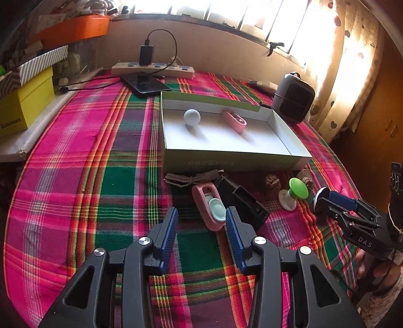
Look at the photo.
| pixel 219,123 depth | 0.26m |
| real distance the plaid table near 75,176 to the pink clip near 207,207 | 0.15m |
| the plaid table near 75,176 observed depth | 0.13m |
